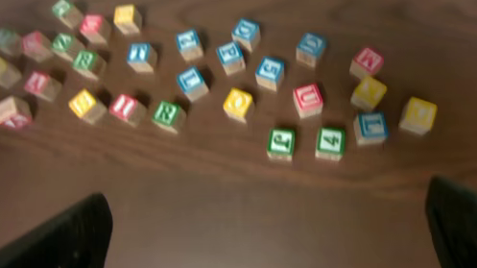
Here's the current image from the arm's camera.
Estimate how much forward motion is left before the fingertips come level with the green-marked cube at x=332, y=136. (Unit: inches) 9.7in more.
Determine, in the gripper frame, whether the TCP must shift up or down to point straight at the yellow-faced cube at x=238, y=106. It's down in the gripper's frame.
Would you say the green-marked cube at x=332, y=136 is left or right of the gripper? I'm going with right.
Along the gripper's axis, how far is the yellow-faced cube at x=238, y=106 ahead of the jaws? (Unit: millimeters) About 285mm along the axis.
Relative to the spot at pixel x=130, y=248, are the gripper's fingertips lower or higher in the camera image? The gripper's fingertips are higher in the camera image.
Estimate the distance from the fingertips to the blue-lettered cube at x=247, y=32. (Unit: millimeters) I'd put it at 368mm.
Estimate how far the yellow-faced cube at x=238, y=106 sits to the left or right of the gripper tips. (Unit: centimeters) My estimate is 2.7cm left.
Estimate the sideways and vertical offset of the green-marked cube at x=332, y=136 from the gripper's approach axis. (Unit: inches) Go 3.4in right and 5.0in down.
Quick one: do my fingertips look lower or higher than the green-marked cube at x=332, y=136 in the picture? The fingertips are lower in the picture.
